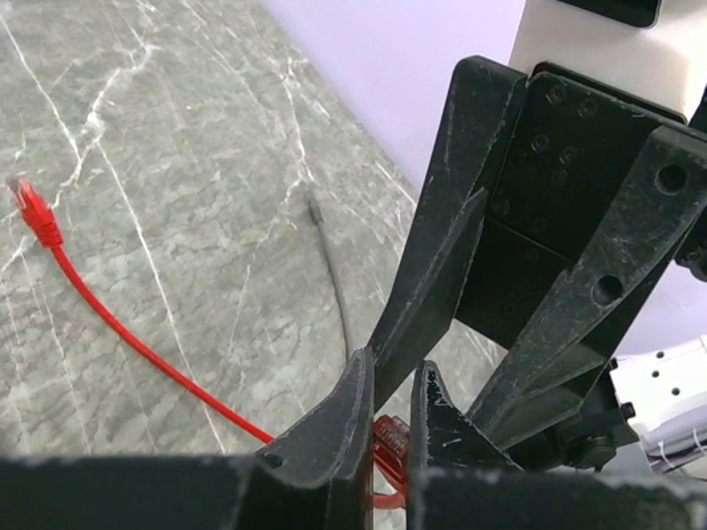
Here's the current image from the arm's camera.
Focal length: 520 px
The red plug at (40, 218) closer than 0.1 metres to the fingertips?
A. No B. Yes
A
